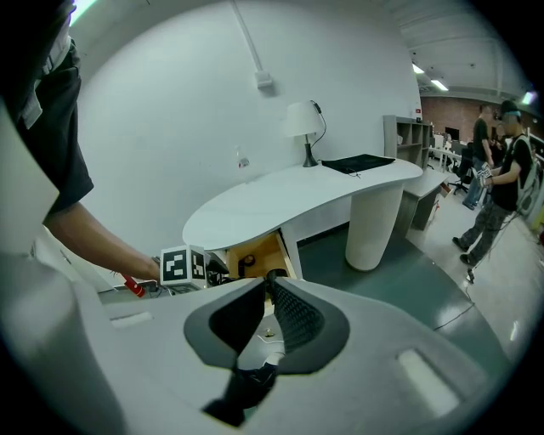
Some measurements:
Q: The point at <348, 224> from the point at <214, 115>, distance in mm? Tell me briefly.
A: Straight line: 1477 millimeters.
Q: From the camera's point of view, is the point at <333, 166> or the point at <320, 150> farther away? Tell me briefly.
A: The point at <320, 150> is the farther one.
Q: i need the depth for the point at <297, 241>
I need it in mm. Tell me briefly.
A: It's about 1206 millimeters away.
